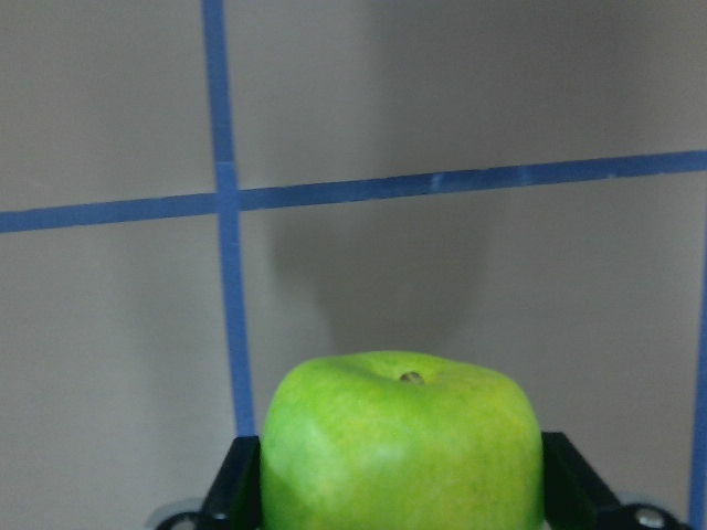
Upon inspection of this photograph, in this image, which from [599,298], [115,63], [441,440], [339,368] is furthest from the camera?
[599,298]

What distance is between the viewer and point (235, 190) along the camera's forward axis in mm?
243

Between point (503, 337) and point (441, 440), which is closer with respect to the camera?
point (441, 440)

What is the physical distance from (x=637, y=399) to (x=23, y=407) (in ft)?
1.028

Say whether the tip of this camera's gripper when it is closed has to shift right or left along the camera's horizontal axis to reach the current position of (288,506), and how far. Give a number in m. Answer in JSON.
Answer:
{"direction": "left", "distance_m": 0.030}

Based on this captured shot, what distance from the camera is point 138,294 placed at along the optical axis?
24.8 cm

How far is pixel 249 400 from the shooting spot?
25.9cm

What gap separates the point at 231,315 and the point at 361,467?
0.456ft

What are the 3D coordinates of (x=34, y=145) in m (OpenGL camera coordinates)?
(-0.149, 0.056, -0.236)

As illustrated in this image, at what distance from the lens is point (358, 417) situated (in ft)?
0.452

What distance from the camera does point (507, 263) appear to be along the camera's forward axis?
0.253m

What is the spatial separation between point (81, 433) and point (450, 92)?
9.74 inches

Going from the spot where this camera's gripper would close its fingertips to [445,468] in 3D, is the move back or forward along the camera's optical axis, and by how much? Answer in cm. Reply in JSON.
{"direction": "back", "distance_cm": 3.0}

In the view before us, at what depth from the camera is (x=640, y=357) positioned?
0.263m

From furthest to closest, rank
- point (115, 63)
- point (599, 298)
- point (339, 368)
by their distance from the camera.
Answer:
point (599, 298) > point (115, 63) > point (339, 368)

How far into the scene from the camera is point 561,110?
0.243 metres

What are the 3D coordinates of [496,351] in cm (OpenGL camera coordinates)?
(7.1, -4.3, -26.0)

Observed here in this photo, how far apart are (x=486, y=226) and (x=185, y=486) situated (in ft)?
0.665

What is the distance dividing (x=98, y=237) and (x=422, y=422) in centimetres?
18.5

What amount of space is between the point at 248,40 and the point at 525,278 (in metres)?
0.174

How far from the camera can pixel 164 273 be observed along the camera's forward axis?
247mm

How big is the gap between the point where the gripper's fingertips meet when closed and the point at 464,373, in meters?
0.032

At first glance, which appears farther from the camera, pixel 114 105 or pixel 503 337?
pixel 503 337

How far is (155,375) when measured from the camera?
10.04 inches

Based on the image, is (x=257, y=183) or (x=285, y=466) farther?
(x=257, y=183)

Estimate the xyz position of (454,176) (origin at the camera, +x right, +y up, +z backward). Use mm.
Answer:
(47, 44, -246)

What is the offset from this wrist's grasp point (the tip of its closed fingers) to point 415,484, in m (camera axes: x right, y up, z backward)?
(0.003, 0.003, 0.031)
